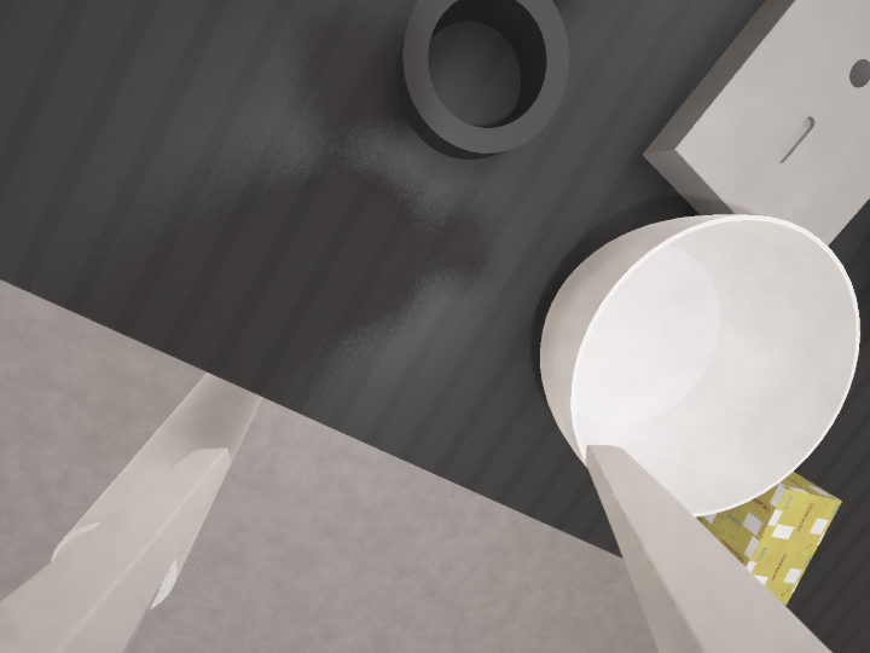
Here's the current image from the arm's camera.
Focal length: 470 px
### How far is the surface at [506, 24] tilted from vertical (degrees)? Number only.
0

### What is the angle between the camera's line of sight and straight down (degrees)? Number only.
18

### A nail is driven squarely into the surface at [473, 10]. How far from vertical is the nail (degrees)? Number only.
90

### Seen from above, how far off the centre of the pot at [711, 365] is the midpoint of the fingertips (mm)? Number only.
233

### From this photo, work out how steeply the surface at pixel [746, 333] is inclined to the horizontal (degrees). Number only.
69

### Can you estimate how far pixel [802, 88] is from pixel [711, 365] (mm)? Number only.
224

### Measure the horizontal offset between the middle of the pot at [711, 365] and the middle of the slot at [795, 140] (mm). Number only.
181

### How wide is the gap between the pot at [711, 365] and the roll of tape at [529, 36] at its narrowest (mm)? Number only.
91

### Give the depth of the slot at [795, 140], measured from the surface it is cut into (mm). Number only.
4

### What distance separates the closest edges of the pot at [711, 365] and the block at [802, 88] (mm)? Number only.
12

